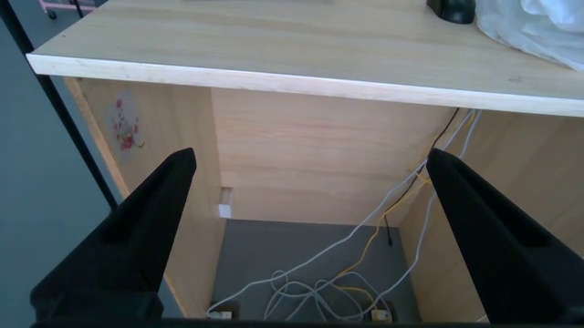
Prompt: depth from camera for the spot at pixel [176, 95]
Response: The camera sees the spot at pixel [176, 95] at a depth of 55.8 centimeters.

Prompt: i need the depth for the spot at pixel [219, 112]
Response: The z-distance from the camera to the spot at pixel [219, 112] is 85.1 centimeters.

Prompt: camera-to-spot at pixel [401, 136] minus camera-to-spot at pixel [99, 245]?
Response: With the spot at pixel [99, 245] set to zero depth, the spot at pixel [401, 136] sits at 83.6 centimeters.

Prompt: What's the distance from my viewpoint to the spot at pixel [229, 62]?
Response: Measured from the camera, the spot at pixel [229, 62] is 26.9 centimeters away.

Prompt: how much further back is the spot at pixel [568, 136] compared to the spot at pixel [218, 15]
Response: The depth of the spot at pixel [568, 136] exceeds that of the spot at pixel [218, 15] by 23.0 centimeters.

